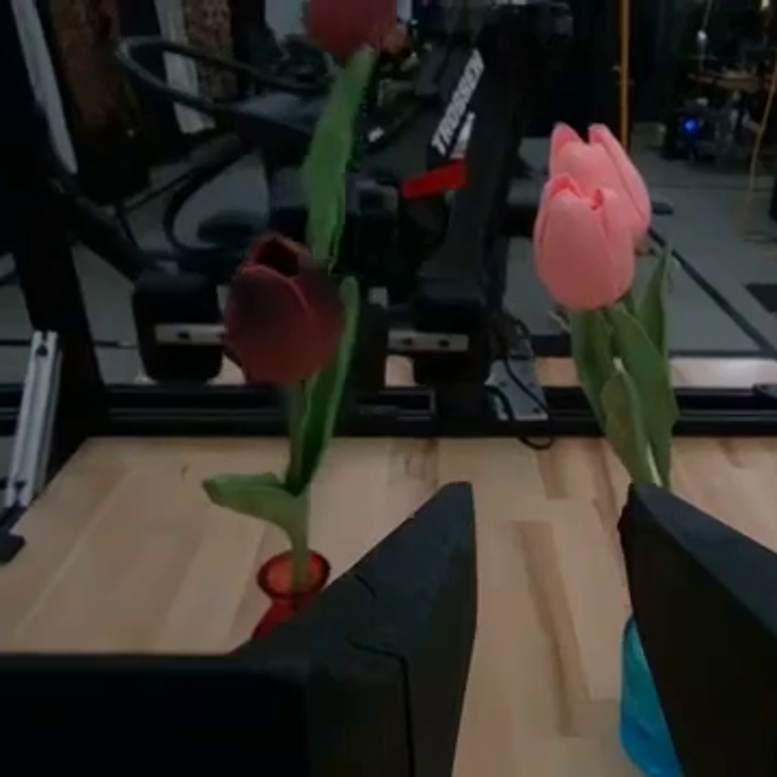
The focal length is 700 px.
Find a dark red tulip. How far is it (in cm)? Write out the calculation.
Position in the image: (283, 311)
Opposite edges: (284, 238), (284, 383)
Size in the image = 383 - 238 = 145 px
True size ≈ 4.0 cm
Distance from the camera = focal length · true size / size in the image = 700 · 4.0 / 145 = 19.3 cm
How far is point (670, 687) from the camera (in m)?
0.087
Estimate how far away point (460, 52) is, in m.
0.564
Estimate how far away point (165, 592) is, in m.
0.482
